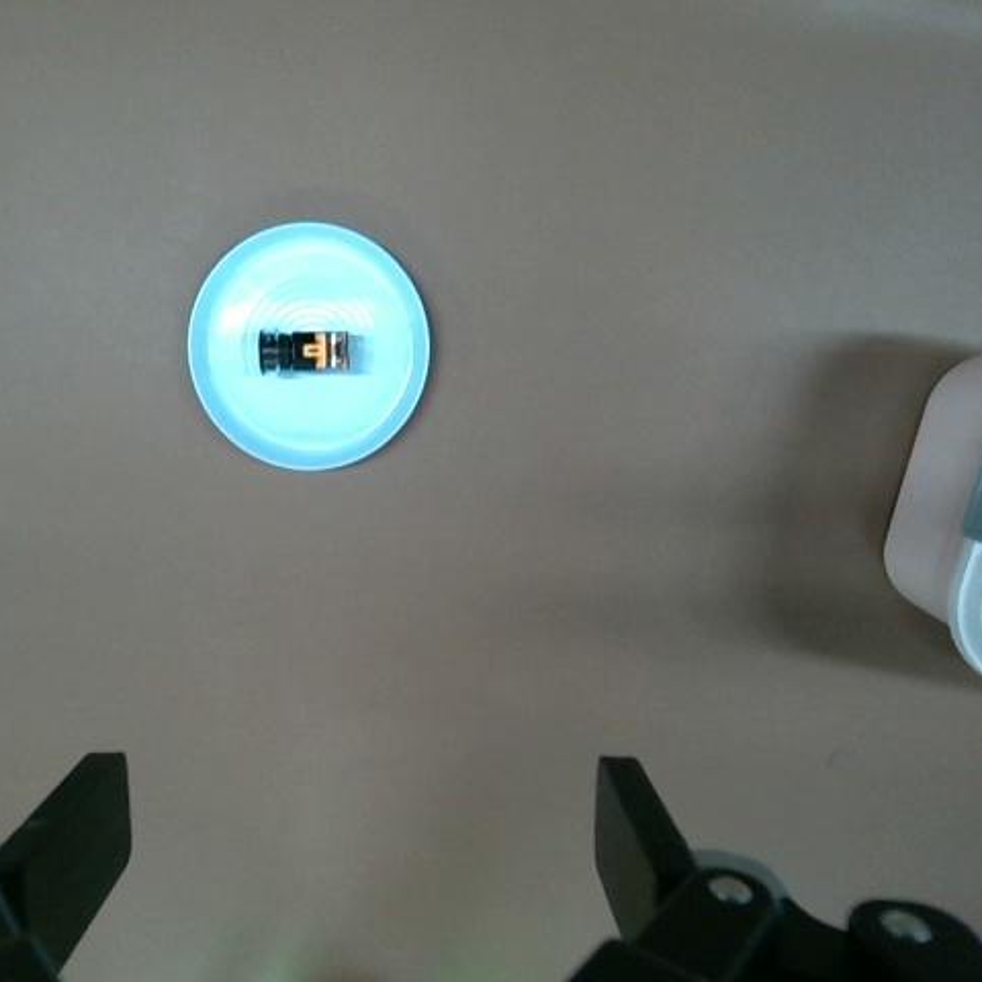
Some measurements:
* **the blue plate_width:** 0.18 m
